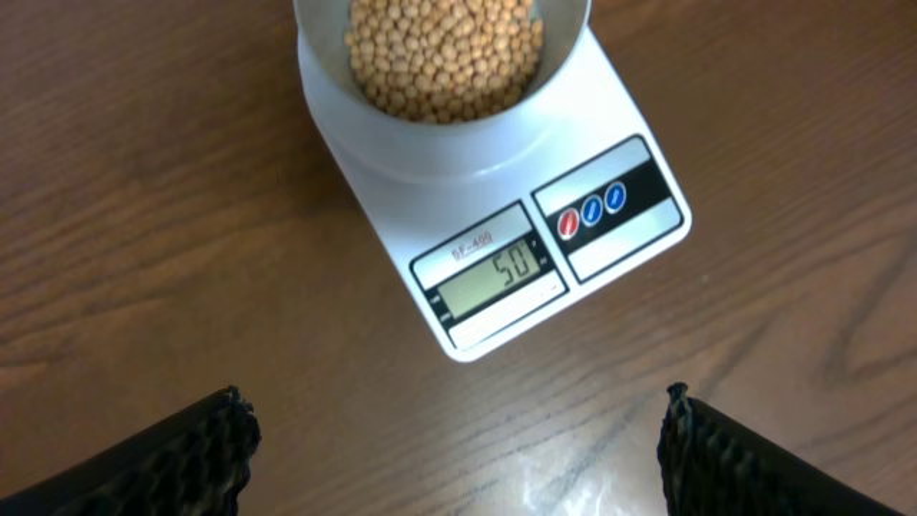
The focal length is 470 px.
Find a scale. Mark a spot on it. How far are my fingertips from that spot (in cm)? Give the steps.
Where the fingertips would meet: at (457, 423), depth ≈ 9.5 cm
Scale: at (510, 237), depth ≈ 24.3 cm
Forward = object depth - fingertip depth = 24.3 - 9.5 = 14.8 cm
Right of the fingertips ≈ 2.6 cm
Down from the fingertips ≈ -4.5 cm
Straight-line distance = √(forward² + right² + down²) = √(14.8² + 2.6² + (-4.5)²) = 15.7 cm
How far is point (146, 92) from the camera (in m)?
0.27
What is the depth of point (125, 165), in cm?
26.3
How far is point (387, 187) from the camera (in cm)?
24.0
